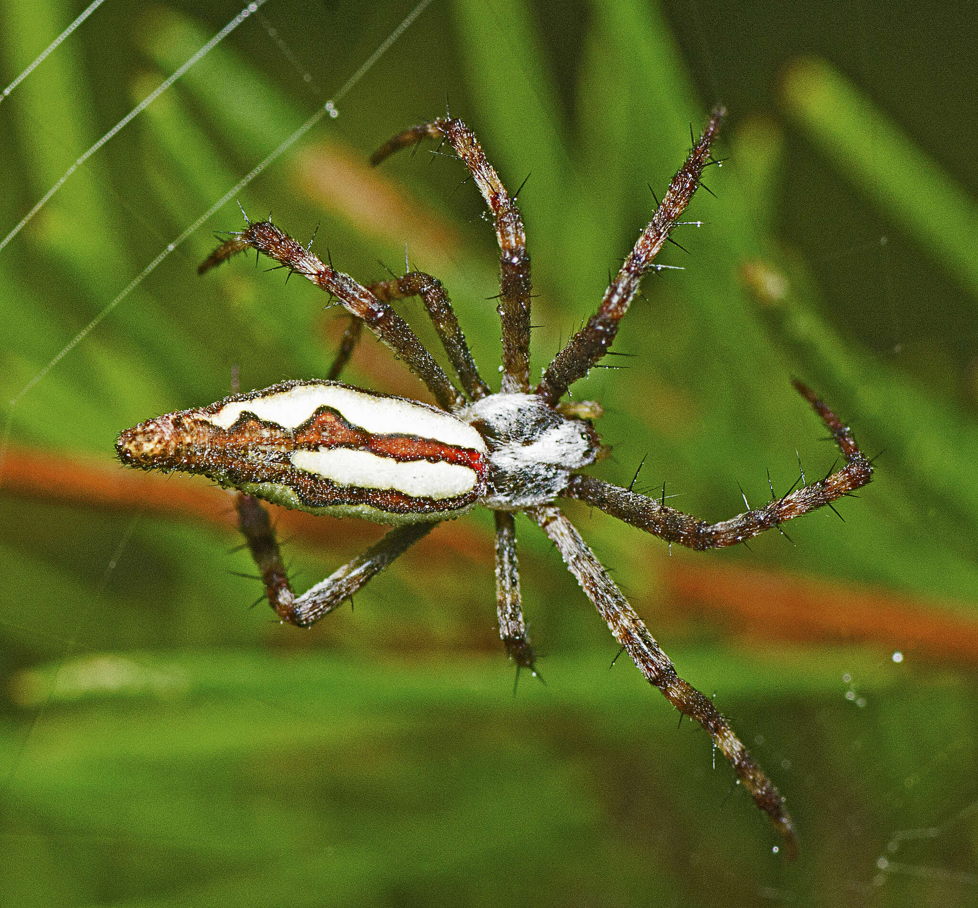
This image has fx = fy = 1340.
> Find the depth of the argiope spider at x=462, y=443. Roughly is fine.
2 inches.
